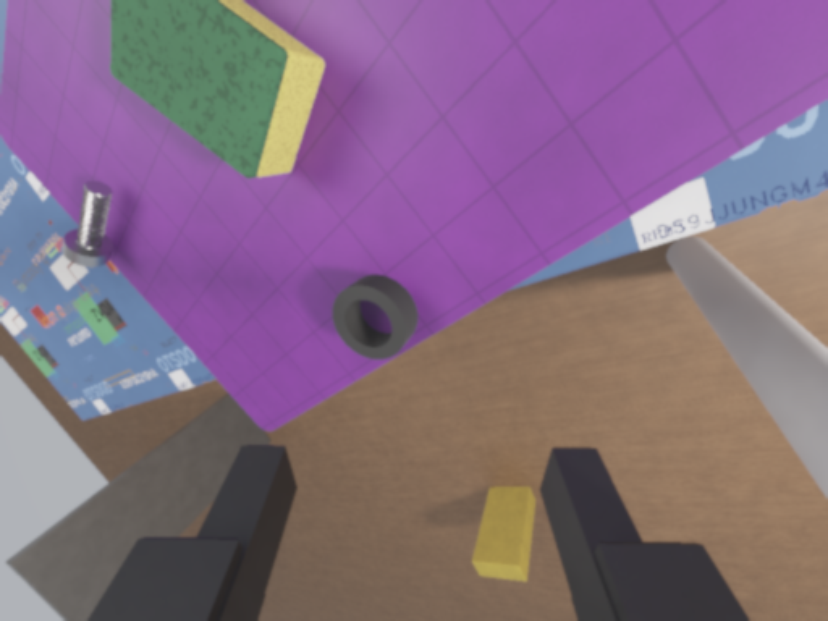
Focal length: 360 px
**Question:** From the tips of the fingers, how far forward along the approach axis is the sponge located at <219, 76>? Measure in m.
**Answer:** 0.125 metres

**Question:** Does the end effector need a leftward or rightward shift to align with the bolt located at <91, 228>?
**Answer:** left

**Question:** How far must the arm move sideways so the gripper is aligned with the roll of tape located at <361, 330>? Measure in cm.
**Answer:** 3.7 centimetres to the left

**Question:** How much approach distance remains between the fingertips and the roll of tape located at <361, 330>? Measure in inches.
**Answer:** 4.7 inches

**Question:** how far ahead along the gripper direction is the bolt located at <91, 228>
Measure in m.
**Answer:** 0.195 metres

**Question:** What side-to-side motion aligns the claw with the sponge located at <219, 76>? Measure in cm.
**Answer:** 9.3 centimetres to the left

